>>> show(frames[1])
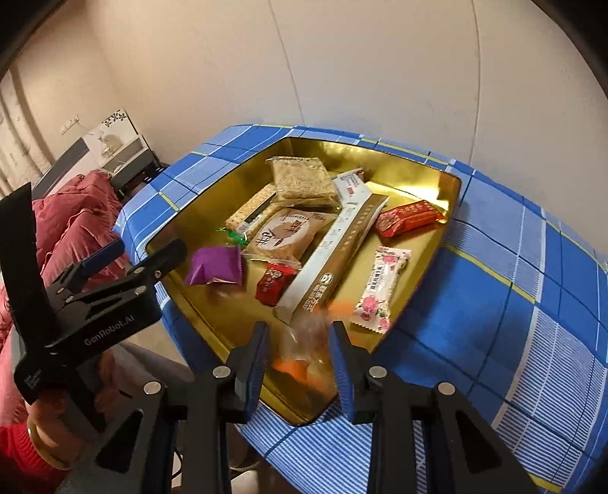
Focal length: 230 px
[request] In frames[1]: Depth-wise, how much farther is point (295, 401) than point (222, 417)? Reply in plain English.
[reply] Point (295, 401) sits 3.5 inches further back.
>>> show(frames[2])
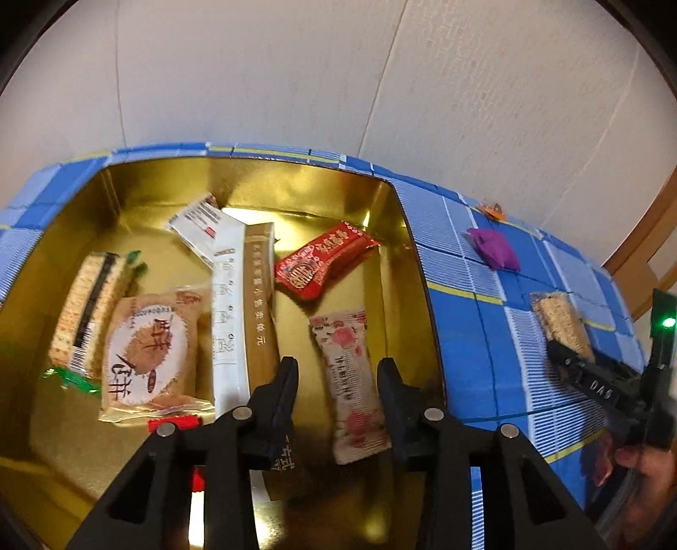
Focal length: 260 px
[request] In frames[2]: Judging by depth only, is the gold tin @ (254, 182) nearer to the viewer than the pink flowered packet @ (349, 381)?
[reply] No.
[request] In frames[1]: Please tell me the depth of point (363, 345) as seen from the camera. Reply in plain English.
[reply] Somewhere near 6.4 inches.
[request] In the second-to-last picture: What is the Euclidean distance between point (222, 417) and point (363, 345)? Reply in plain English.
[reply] Somewhere around 5.0 inches.
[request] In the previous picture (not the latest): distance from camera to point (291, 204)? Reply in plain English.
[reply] That's 10.0 inches.
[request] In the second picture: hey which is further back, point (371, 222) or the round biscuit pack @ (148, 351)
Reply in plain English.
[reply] Probably point (371, 222).
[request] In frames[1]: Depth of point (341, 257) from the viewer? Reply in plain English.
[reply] It's 7.9 inches away.
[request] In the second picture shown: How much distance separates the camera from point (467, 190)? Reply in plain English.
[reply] The depth is 14.1 inches.
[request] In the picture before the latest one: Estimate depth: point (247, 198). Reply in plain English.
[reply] That's 12.2 inches.
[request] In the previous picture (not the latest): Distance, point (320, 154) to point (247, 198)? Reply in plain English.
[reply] 4.8 inches or so.
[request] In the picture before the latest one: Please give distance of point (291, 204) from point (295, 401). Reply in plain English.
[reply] Just about 7.8 inches.
